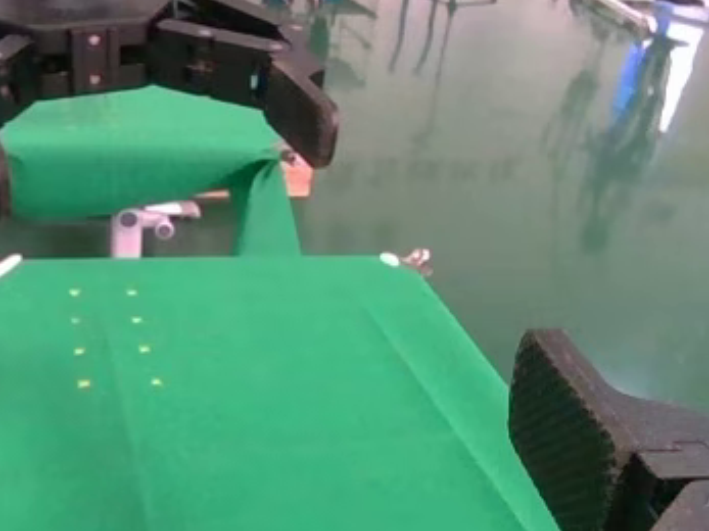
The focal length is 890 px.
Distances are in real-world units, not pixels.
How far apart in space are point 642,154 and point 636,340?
47.15 inches

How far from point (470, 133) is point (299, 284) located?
2281 millimetres

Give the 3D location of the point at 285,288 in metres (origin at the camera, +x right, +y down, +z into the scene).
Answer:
(-0.087, 0.028, 1.082)

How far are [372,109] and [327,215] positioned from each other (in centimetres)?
92.1

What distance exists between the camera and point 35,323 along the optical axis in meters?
0.95

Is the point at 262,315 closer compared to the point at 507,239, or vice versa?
the point at 262,315

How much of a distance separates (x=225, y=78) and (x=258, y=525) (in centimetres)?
50.1

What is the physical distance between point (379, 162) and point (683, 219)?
903 millimetres

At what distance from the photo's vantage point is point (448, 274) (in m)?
2.39

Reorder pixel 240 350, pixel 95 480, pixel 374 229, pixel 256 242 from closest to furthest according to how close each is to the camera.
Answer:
pixel 95 480
pixel 240 350
pixel 256 242
pixel 374 229

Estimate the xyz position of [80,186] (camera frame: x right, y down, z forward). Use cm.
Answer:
(-45.4, -13.3, 143.5)

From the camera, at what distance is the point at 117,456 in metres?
0.78

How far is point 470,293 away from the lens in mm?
2321

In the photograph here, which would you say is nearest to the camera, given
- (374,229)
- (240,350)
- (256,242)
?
(240,350)

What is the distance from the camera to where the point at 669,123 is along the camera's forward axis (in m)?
3.53

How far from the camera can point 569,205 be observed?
9.258ft

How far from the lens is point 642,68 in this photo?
4.08 meters

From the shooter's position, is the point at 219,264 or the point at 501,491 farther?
the point at 219,264

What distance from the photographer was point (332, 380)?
0.93 m

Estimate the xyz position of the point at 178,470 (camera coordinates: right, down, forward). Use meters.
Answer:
(-0.157, 0.184, 0.777)

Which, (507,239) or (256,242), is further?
(507,239)

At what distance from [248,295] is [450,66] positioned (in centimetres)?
306.4

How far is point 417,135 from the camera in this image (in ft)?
10.54
